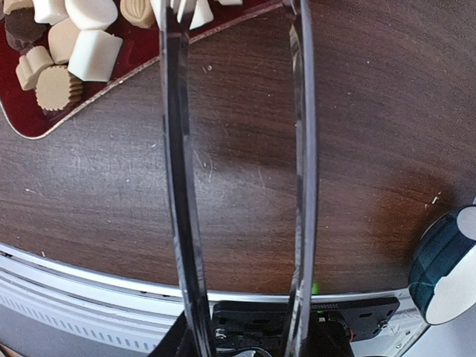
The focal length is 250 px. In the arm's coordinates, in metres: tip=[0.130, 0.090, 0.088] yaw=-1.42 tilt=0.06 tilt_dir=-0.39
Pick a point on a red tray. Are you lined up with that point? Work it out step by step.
Red tray: pixel (33, 123)
Where the gripper would land: (240, 214)
Offset right in the picture ≈ -0.139 m
Offset up in the picture ≈ 0.075 m
Picture right, in the arm's axes = (cos(yaw), sin(yaw)) = (cos(-1.42), sin(-1.42)) = (0.150, -0.989)
Picture up, in the arm's axes = (-sin(yaw), cos(yaw)) = (0.989, 0.150)
Move = offset right · picture right + offset up · picture up = -0.139 · (0.150, -0.989) + 0.075 · (0.989, 0.150) = (0.053, 0.149) m
Goal = tip + move = (0.130, 0.090) + (0.053, 0.149) = (0.183, 0.239) m
Distance to move = √(0.053² + 0.149²) = 0.158 m
Lined up (within 0.02 m)? 0.158 ≥ 0.02, so no
